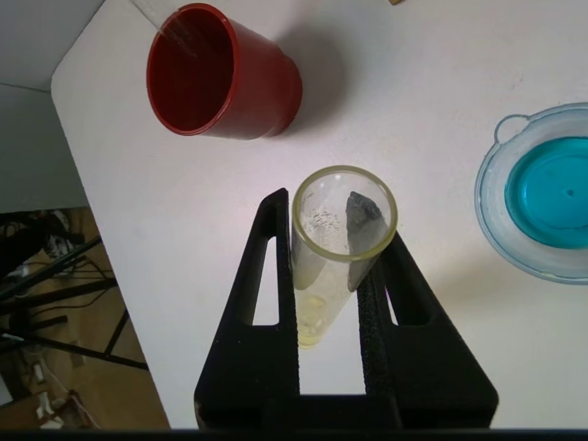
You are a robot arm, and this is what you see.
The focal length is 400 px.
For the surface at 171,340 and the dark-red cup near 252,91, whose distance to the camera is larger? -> I think the surface at 171,340.
